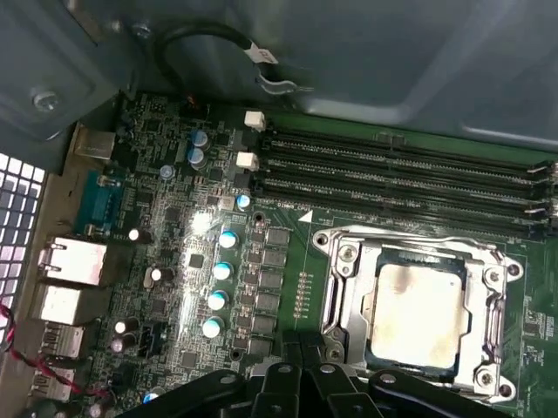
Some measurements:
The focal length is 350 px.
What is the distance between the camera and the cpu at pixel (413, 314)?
15.9 centimetres
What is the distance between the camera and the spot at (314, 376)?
10.9 centimetres
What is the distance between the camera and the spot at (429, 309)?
15.9 centimetres
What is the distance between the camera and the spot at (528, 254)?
17.1 centimetres
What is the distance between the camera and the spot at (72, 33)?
10.3 centimetres
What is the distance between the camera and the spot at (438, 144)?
17.7 centimetres
